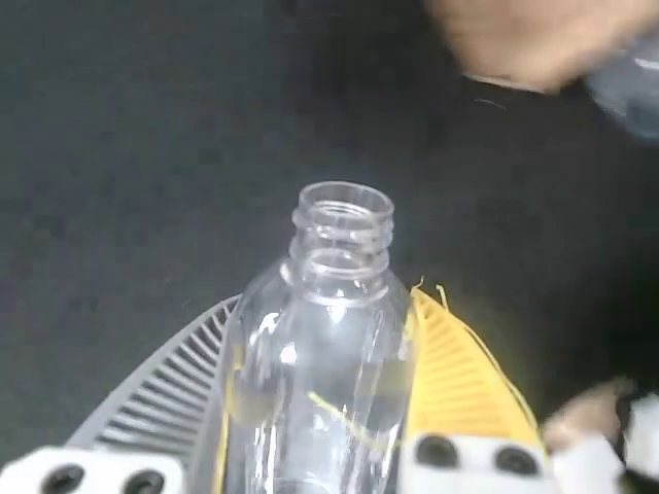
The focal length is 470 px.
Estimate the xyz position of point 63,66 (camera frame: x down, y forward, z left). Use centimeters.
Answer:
(-6.5, 17.6, 9.5)

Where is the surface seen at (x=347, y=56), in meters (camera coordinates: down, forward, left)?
(-0.064, 0.162, -0.011)

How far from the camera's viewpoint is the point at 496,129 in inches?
6.46

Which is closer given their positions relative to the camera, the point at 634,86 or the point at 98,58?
the point at 634,86

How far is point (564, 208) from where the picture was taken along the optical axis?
0.555ft

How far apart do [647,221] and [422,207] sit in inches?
3.10

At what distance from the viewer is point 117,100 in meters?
0.177

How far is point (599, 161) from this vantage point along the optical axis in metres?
0.162

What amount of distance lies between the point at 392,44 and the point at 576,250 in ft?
0.327

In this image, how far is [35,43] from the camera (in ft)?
0.573

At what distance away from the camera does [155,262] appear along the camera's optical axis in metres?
0.196

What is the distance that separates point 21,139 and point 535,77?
0.186 meters

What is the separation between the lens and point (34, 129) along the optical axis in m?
0.185

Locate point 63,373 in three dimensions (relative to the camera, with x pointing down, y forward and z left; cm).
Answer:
(6.2, 22.0, 11.9)

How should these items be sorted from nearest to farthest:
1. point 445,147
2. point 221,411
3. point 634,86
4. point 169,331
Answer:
point 221,411 < point 634,86 < point 445,147 < point 169,331

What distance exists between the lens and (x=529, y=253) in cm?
17.5

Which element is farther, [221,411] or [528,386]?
[528,386]

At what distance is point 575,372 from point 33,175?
23.2 centimetres

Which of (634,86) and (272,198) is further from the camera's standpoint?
(272,198)

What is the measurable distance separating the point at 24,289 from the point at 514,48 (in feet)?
0.698

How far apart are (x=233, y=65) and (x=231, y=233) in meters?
0.063

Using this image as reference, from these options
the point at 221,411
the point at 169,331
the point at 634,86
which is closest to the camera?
the point at 221,411

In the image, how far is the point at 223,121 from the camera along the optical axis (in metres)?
0.175
